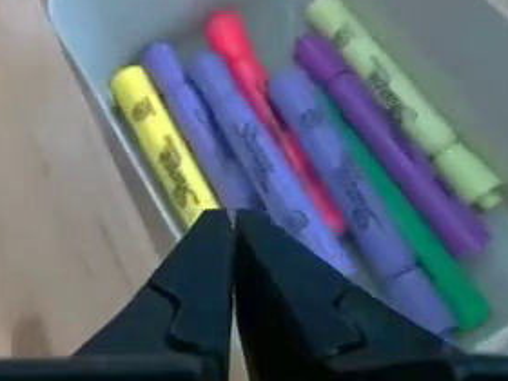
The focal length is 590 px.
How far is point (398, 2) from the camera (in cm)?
25.4
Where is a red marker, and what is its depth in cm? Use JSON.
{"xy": [227, 33], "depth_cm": 28.5}
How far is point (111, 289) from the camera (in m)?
0.26
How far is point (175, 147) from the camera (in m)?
0.26
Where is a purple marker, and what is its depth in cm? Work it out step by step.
Location: (316, 55)
Edge pixels: (300, 38), (477, 252)
Apparent size = √((477 - 300)² + (252 - 38)²) = 278 px
Actual size ≈ 12.0 cm
Depth = focal length × actual size / apparent size = 590 × 12.0 / 278 = 25.5 cm
